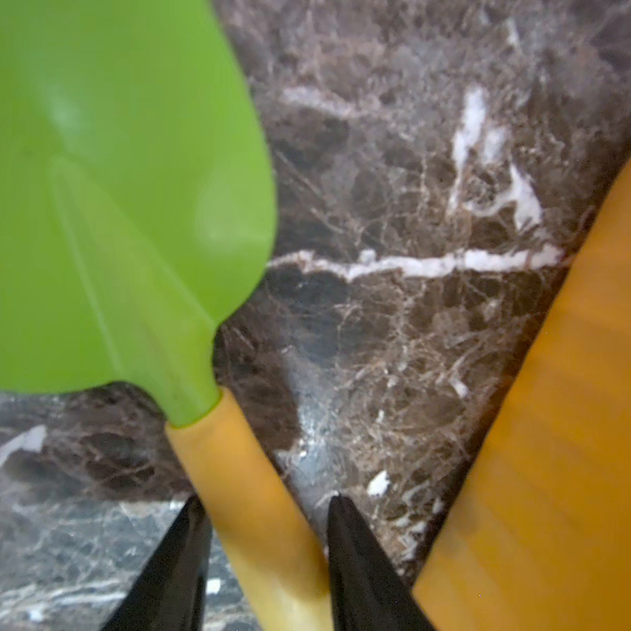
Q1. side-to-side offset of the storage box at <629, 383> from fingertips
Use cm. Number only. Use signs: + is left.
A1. -8.8

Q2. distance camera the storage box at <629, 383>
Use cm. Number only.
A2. 8.6

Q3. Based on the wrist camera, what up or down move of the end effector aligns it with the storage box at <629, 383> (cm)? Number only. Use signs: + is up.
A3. 3.5

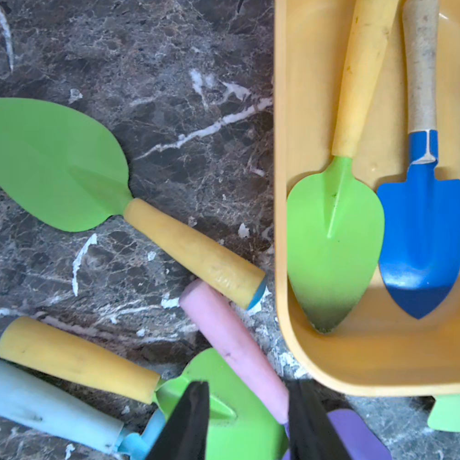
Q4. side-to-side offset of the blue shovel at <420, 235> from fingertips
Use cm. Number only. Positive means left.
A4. -12.2

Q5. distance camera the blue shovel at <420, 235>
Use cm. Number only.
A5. 21.7

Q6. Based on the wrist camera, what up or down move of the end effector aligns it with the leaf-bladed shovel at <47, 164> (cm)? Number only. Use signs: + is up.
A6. 3.0

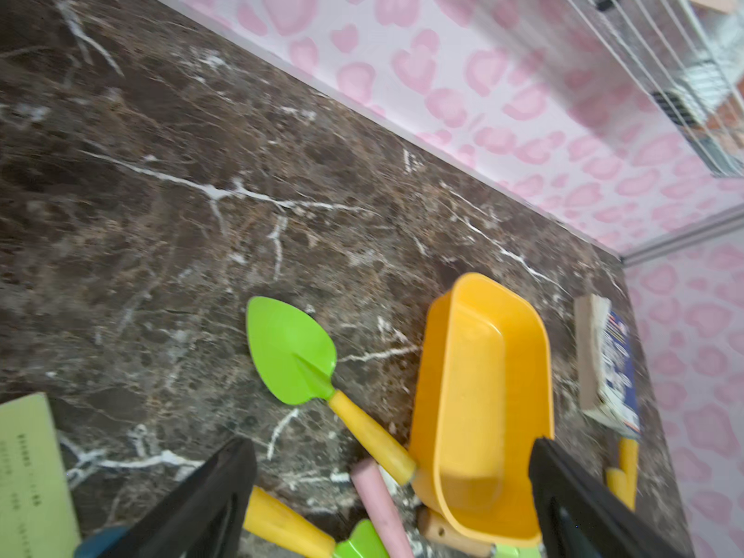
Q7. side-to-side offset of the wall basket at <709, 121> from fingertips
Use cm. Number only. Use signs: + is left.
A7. -30.3

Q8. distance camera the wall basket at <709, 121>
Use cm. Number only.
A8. 29.6

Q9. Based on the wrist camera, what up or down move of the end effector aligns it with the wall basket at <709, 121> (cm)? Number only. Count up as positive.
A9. 7.9

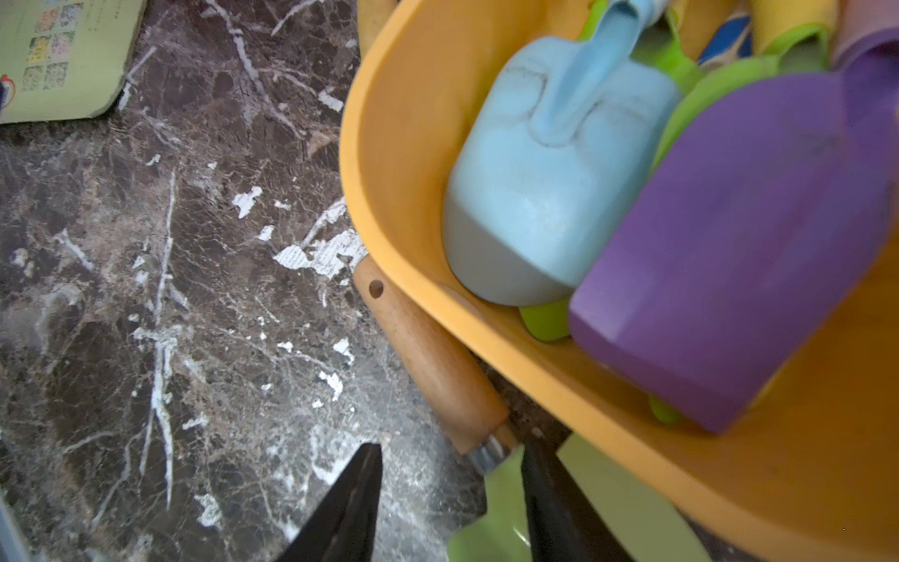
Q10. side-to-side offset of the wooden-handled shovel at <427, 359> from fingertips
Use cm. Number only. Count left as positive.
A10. 0.7

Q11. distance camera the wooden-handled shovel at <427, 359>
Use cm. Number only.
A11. 11.1

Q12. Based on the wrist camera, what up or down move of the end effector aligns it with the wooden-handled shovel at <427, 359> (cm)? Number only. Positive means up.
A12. 1.6

